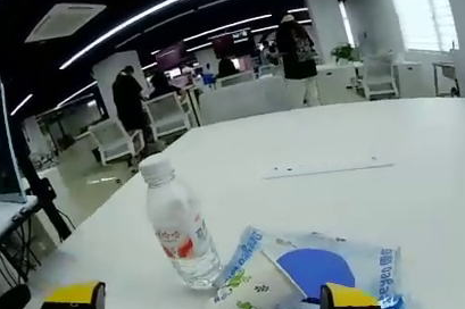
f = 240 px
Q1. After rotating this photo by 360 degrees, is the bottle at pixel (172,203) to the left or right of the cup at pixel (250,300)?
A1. left

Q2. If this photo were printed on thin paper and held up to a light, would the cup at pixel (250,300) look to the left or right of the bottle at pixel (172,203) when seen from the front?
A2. right

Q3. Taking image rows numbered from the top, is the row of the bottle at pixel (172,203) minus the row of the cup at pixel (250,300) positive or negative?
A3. negative

